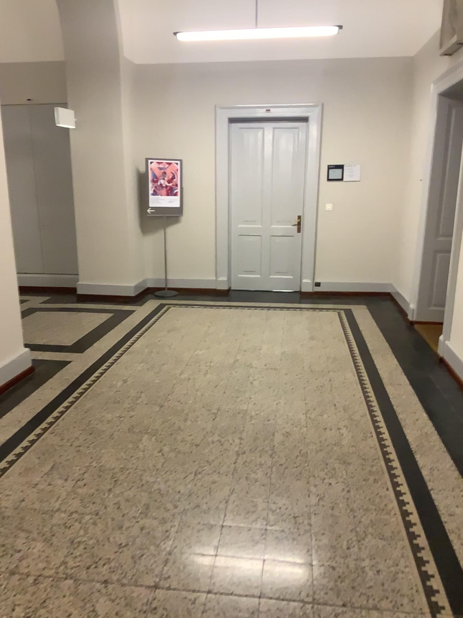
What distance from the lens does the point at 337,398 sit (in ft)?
12.1

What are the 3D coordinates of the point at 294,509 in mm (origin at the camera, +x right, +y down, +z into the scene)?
(304, 988, 2439)

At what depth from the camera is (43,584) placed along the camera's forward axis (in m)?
1.98

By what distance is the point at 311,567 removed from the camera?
6.82 feet

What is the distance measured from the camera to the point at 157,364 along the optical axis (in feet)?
14.2

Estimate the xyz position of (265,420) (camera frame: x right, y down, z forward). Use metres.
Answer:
(0.23, 0.77, 3.35)

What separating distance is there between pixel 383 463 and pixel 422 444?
35 cm

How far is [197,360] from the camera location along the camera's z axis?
4.45 m

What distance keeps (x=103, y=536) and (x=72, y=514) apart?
9.3 inches

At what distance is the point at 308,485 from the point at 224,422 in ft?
2.72

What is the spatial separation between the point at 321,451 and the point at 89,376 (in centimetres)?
199

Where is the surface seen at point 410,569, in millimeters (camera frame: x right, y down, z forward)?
(725, 1080, 2066)

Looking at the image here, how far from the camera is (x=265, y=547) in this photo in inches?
86.1

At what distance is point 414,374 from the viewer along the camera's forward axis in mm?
4121

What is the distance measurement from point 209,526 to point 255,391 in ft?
5.11

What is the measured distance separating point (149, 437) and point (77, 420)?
1.83 ft

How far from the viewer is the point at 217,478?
2.70 meters

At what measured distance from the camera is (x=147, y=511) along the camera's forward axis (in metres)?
2.42
